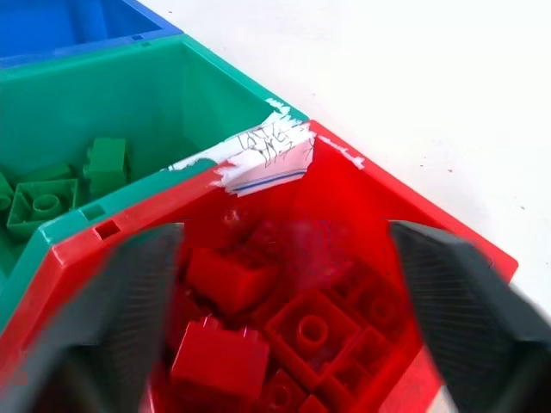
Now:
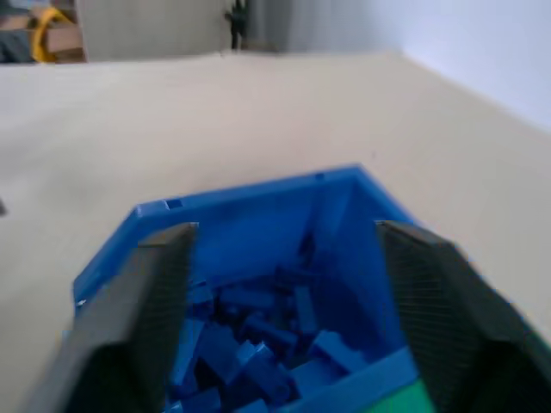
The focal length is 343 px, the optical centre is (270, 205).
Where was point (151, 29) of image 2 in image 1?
out of view
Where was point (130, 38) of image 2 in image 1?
out of view
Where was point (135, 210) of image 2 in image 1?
moved
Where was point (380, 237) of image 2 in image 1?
on the gripper
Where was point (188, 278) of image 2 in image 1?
on the gripper
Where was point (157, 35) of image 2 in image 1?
out of view
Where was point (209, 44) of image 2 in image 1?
out of view
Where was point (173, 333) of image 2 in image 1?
on the gripper
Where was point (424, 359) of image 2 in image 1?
on the gripper
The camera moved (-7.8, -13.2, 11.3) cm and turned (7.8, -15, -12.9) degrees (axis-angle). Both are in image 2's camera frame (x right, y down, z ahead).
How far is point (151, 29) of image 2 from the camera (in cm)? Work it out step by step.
In image 1: out of view, so can't triangulate
Estimated depth ≈ 80.8 cm
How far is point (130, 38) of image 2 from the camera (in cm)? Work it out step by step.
In image 1: out of view, so can't triangulate
Estimated depth ≈ 80.4 cm
